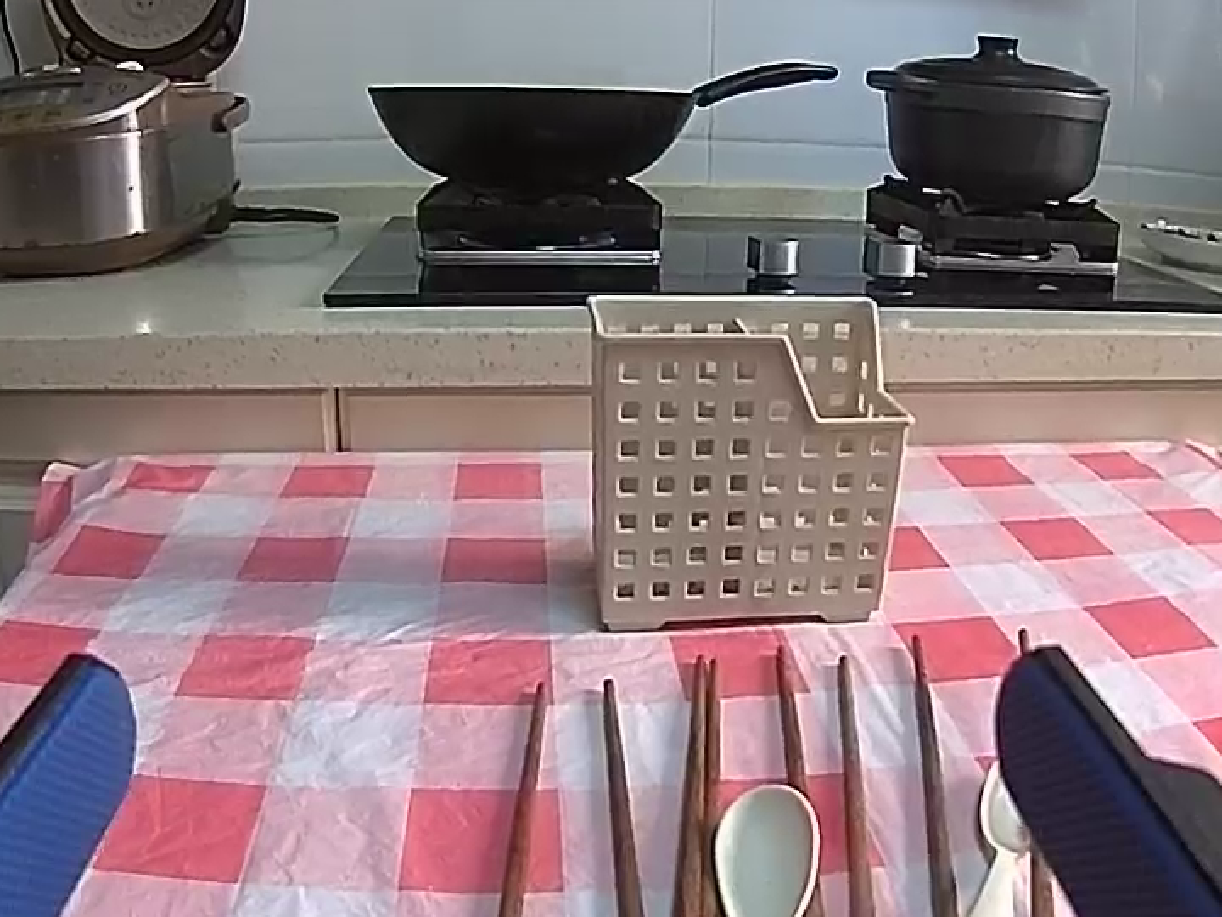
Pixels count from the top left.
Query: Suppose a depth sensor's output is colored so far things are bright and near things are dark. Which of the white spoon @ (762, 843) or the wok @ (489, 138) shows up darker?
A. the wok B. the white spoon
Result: B
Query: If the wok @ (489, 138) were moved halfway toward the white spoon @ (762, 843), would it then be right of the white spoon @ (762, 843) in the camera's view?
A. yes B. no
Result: B
